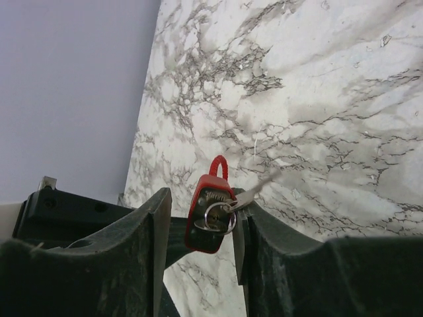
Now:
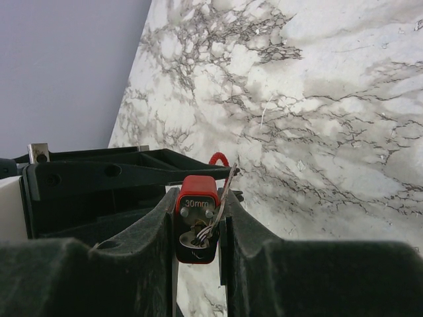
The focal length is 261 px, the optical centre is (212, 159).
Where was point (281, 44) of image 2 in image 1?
[263, 76]
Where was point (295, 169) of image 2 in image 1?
[291, 198]
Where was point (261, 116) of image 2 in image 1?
[253, 147]
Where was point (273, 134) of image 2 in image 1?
[266, 164]
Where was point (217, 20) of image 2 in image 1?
[205, 61]
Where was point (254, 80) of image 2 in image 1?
[243, 112]
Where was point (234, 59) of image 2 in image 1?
[224, 95]
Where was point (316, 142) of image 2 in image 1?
[308, 168]
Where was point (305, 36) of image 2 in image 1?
[282, 65]
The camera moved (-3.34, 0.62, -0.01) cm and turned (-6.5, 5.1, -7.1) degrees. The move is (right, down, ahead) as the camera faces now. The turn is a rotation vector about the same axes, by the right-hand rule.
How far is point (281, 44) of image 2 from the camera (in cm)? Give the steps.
In image 1: (263, 76)
Lens distortion: small
With the camera's turn undone = (263, 76) rotated by (6.5, -5.1, 7.1) degrees = (253, 49)
Parallax in x = 253 − 281 = -28 px
Pixels from centre = 253 − 212 = 41 px
Depth = (focal length × move right − pixels from centre × move ahead) ÷ parallax = (261 × (-3.34) − 41 × (-0.01)) ÷ (-28) = (-871.74 − (-0.41)) ÷ (-28) = -871.33 ÷ (-28) = 31.1 cm
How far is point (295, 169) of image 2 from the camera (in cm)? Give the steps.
In image 1: (291, 198)
Lens distortion: small
With the camera's turn undone = (291, 198) rotated by (6.5, -5.1, 7.1) degrees = (262, 175)
Parallax in x = 262 − 295 = -33 px
Pixels from centre = 262 − 212 = 50 px
Depth = (focal length × move right − pixels from centre × move ahead) ÷ parallax = (261 × (-3.34) − 50 × (-0.01)) ÷ (-33) = (-871.74 − (-0.5)) ÷ (-33) = -871.24 ÷ (-33) = 26.4 cm
